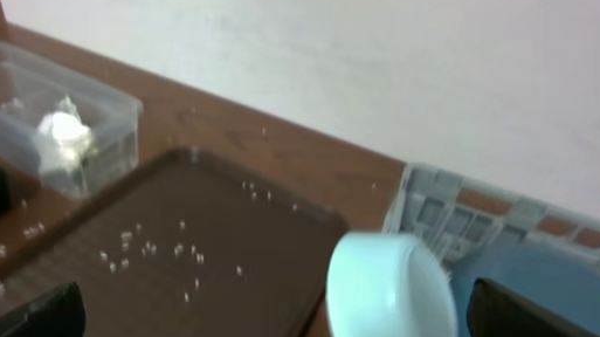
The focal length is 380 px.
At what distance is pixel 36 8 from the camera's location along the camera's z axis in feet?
2.70

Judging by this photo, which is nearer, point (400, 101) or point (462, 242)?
point (462, 242)

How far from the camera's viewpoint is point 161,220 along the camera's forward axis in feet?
1.52

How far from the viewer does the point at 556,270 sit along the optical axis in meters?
0.36

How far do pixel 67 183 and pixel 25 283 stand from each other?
131mm

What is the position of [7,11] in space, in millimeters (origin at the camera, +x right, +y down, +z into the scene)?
(-705, -380, 867)

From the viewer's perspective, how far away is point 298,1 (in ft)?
1.95

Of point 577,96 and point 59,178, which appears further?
point 577,96

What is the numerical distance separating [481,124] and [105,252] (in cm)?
54.0

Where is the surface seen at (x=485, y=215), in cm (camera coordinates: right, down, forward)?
(22.8, 5.8, 48.1)

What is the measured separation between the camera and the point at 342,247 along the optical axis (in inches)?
10.94

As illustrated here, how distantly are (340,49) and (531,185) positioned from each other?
358mm

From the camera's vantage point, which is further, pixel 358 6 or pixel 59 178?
pixel 358 6

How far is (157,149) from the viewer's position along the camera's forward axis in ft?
1.90

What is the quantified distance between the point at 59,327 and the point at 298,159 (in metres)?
0.55

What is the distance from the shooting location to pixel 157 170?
536 mm

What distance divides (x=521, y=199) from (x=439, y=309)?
0.25 m

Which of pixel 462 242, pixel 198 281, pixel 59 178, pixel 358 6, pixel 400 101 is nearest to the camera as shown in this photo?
pixel 198 281

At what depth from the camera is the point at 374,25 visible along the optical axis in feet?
1.87

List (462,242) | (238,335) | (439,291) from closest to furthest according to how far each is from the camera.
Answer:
(439,291), (238,335), (462,242)

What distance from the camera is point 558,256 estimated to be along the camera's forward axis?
1.229ft

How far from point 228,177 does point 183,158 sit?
0.258ft

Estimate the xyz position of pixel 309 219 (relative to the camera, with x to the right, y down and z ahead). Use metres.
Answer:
(0.011, 0.068, 0.510)
